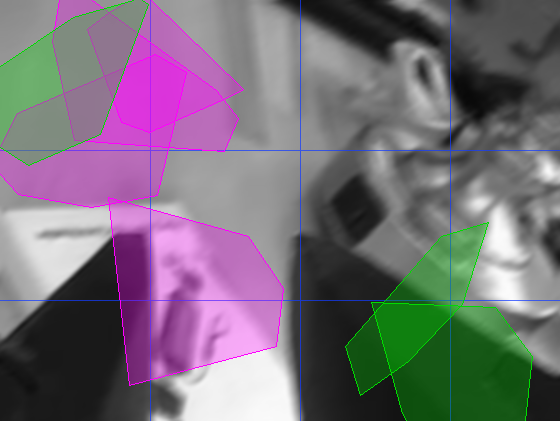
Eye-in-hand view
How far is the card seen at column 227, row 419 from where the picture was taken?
30.7 centimetres.
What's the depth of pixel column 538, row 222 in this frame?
54.7 centimetres.
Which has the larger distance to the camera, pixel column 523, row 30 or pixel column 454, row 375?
Pixel column 523, row 30.
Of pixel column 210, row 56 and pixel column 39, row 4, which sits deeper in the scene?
Pixel column 210, row 56.
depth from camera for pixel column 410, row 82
57.3 centimetres.
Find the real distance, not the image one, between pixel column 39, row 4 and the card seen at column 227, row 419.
25.2 centimetres.
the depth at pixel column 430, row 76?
59.1 centimetres.
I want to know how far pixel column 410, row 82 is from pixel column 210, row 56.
12.3 centimetres.
